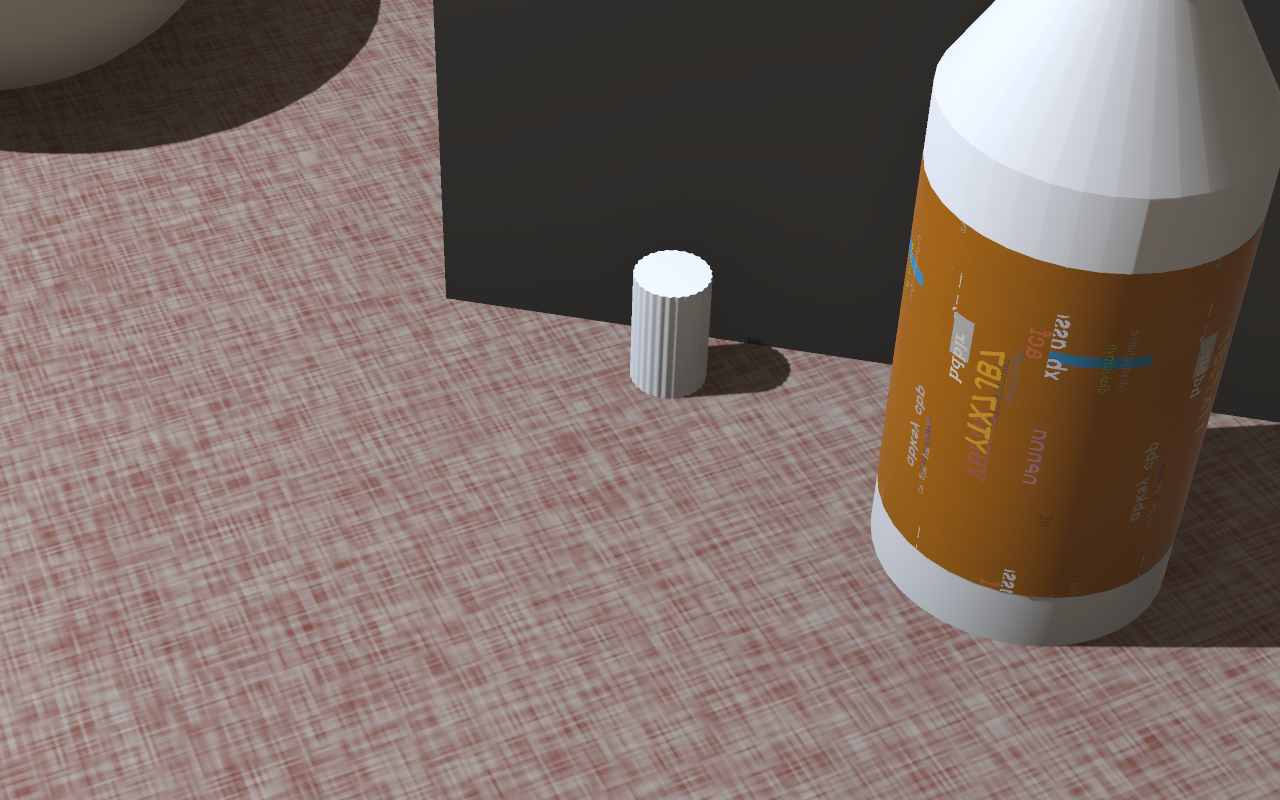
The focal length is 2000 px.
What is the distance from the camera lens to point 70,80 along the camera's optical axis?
23.17 inches

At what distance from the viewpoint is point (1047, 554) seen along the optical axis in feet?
1.345

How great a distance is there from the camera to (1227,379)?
481mm

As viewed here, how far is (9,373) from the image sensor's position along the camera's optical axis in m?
0.487

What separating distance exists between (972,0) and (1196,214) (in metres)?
0.095

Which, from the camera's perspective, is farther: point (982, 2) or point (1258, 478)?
point (1258, 478)

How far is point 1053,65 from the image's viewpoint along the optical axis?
1.161 feet

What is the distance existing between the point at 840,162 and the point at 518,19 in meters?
0.081

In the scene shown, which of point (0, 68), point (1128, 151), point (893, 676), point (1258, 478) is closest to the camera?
point (1128, 151)

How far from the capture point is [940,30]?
1.434ft

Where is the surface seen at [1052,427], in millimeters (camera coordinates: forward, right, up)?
(388, 80, -5)

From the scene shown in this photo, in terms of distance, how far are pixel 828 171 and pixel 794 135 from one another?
0.040 ft

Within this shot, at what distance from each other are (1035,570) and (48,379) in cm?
24.0

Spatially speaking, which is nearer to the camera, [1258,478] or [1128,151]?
[1128,151]

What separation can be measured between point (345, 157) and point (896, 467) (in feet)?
0.690

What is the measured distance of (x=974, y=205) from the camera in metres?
0.370

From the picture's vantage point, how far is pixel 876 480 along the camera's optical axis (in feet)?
1.469

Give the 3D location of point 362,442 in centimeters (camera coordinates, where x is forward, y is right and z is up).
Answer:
(47.1, -6.5, -1.0)

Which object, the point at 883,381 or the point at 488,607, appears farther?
the point at 883,381

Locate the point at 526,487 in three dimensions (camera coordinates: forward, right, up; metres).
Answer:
(0.461, -0.026, -0.020)

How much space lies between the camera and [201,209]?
0.541m

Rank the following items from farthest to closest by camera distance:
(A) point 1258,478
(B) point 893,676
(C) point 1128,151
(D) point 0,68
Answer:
(D) point 0,68
(A) point 1258,478
(B) point 893,676
(C) point 1128,151

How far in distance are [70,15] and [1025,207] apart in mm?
291
